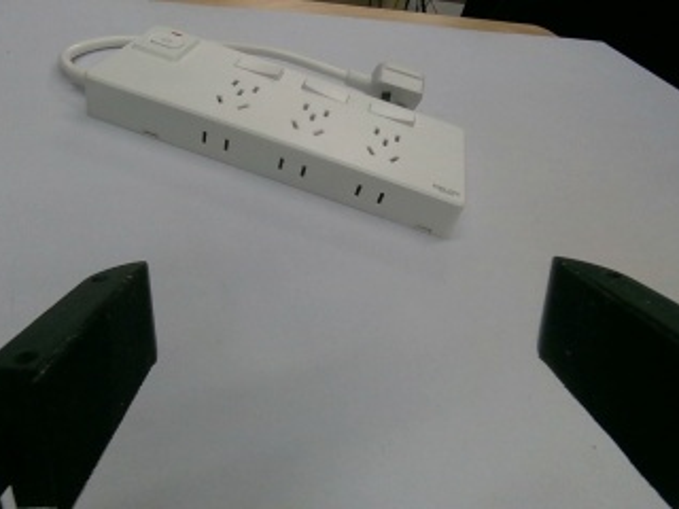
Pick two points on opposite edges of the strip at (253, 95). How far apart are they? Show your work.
Physical size: about 25.4 cm
Opposite edges: (91, 39), (462, 168)
Size in the image = sqrt((462 - 91)^2 + (168 - 39)^2) = 393 px
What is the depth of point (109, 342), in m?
0.078
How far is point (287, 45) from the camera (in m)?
0.385
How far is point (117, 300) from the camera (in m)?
0.082
